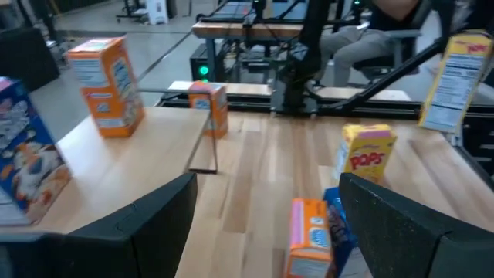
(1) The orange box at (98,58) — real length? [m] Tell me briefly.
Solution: Judging from the image, the orange box at (98,58) is about 0.131 meters long.
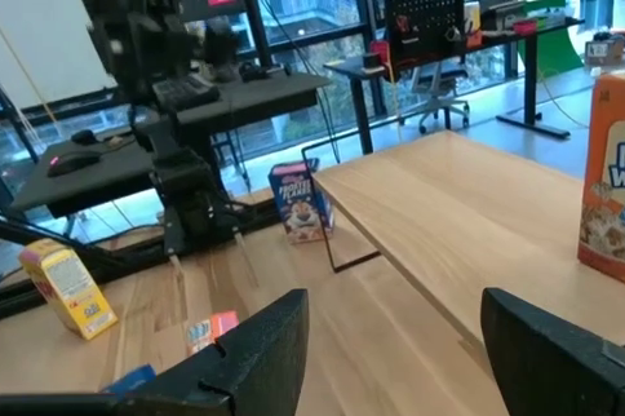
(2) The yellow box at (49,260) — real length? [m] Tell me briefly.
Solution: Judging from the image, the yellow box at (49,260) is about 0.137 meters long.
